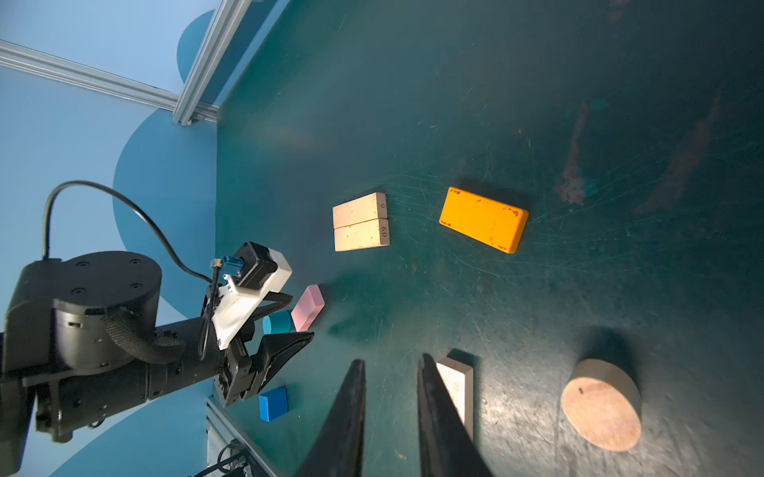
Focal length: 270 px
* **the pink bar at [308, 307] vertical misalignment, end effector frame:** 6.3 in down
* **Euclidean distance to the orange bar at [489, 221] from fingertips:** 5.0 in
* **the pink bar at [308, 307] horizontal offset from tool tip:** 3.7 in left
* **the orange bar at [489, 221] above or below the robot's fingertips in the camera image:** above
